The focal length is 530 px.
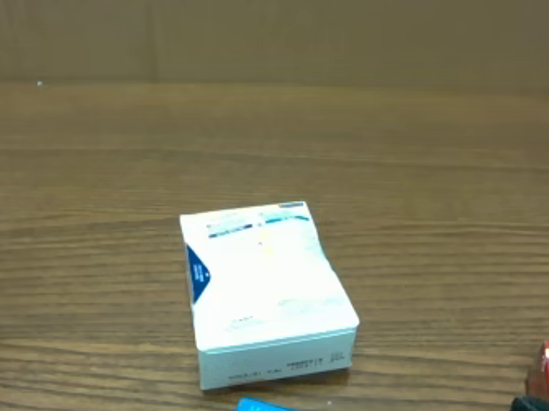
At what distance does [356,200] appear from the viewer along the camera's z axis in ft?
1.36

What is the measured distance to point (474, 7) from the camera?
558 millimetres

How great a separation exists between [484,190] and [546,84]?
246mm

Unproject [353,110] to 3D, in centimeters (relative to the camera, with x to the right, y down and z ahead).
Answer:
(7.9, -9.5, 54.8)

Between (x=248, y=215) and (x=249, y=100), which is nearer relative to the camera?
(x=248, y=215)

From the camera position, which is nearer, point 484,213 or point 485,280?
point 485,280

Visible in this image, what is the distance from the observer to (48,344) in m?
0.28

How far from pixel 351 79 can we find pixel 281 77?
77 mm

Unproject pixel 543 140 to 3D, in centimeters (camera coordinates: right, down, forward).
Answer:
(25.1, -6.1, 51.5)

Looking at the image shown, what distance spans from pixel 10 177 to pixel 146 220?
0.13 meters

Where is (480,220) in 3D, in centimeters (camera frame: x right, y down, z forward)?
(15.3, 1.1, 40.4)

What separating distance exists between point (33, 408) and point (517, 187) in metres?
0.39

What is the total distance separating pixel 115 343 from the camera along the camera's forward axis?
286 mm

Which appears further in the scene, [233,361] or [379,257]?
[379,257]

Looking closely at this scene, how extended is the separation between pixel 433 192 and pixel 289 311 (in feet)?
0.70

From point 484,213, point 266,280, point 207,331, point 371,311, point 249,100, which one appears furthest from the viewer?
point 249,100

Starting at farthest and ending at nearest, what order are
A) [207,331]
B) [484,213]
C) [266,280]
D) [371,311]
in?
[484,213], [371,311], [266,280], [207,331]

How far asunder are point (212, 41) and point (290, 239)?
0.33 m

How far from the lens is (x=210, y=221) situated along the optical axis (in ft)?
1.05

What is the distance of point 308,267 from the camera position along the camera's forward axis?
0.29 m

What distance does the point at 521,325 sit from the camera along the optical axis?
317mm

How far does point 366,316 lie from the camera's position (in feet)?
1.03

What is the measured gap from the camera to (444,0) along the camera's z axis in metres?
0.55
